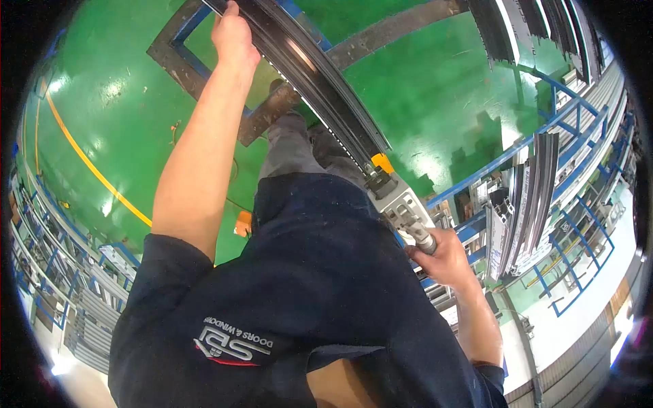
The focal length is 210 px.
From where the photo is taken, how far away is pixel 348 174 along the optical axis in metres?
0.677

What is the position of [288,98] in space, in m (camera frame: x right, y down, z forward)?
(-0.077, -0.203, 0.347)

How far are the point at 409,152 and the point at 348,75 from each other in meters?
0.660

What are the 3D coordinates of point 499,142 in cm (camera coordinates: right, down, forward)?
(142.5, -54.2, 125.7)

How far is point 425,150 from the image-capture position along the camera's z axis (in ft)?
4.253

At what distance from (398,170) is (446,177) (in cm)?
43.1

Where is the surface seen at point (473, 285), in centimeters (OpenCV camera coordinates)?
(24.3, 13.2, 27.4)

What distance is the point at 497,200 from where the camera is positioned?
1.697 feet

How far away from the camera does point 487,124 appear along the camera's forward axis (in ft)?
3.687

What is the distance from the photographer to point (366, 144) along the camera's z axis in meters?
0.395

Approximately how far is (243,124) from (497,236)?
0.854m

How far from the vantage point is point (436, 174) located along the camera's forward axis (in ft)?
4.747

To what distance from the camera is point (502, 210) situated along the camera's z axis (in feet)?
1.668

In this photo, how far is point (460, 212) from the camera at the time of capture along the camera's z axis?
1795 mm

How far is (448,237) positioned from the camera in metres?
0.296
